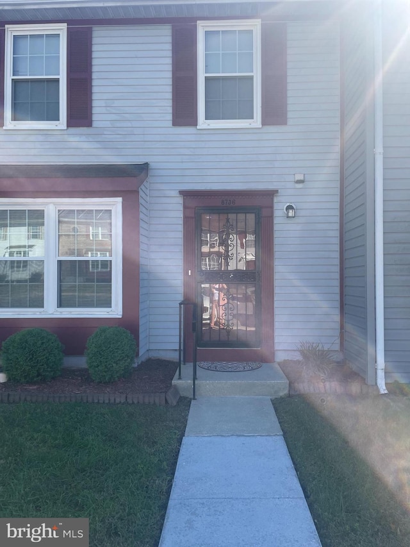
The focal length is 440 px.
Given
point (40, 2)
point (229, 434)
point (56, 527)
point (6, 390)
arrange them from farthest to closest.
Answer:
point (40, 2)
point (6, 390)
point (229, 434)
point (56, 527)

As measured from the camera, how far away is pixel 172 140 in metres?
6.33

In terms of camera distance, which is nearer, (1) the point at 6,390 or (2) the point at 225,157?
(1) the point at 6,390

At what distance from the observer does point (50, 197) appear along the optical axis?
19.1ft

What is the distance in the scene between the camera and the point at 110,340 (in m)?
5.13

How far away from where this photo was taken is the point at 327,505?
2797mm

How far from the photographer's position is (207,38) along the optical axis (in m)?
6.39

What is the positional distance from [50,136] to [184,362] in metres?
3.80

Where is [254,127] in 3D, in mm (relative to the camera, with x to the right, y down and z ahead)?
(704, -2098, 6277)

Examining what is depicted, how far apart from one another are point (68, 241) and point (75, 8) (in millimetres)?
3248

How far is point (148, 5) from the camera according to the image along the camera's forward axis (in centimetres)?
602

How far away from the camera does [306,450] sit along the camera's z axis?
3.59m

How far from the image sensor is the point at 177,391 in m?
4.98

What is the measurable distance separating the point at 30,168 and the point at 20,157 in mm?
680

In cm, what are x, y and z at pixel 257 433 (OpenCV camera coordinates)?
(48, 147, 401)

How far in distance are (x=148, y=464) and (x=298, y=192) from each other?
4.29 meters

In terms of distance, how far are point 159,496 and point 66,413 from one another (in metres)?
1.68

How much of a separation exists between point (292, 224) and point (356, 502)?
409 centimetres

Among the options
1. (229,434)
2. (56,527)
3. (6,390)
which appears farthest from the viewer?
(6,390)

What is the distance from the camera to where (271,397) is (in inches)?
198

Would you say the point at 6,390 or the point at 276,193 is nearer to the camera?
the point at 6,390

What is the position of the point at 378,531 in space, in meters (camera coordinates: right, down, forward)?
(1.00, 1.49, 2.52)

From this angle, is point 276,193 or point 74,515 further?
point 276,193
